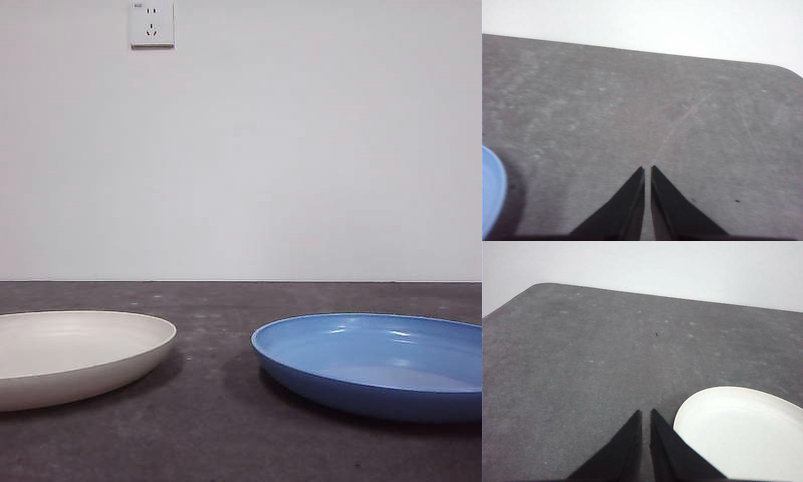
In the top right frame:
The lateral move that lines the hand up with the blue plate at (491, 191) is 157 millimetres left.
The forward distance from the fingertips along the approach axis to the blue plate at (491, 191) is 82 millimetres.
